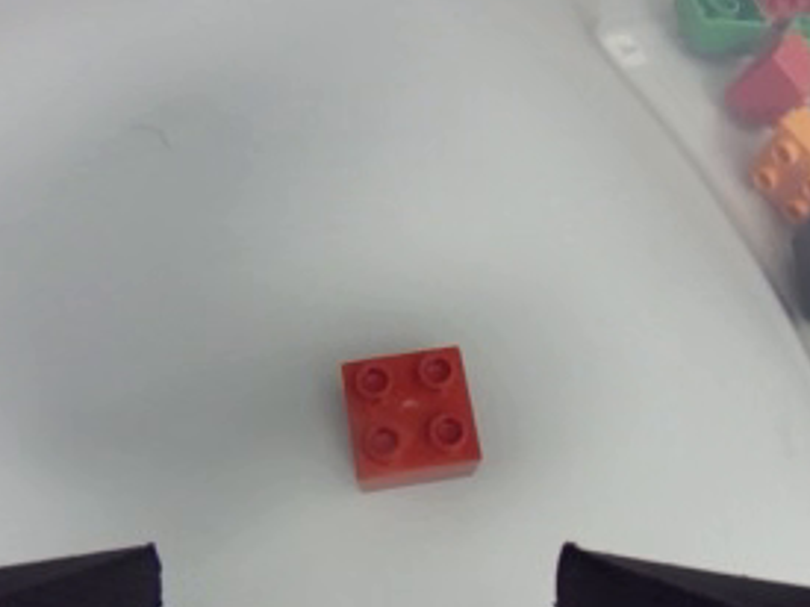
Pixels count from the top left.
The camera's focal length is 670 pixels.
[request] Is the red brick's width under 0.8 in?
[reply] No
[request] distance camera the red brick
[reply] 6.6 in
